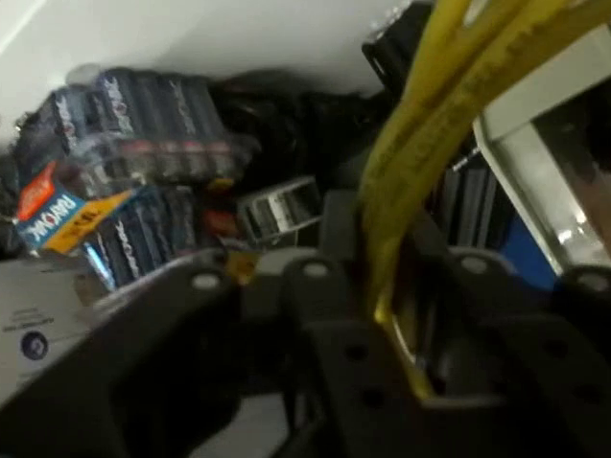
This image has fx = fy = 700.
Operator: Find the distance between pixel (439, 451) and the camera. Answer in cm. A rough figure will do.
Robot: 8 cm
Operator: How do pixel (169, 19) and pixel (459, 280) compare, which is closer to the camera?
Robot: pixel (459, 280)
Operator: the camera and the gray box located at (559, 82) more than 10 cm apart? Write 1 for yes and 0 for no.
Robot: 1
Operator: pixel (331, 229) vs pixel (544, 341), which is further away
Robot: pixel (331, 229)
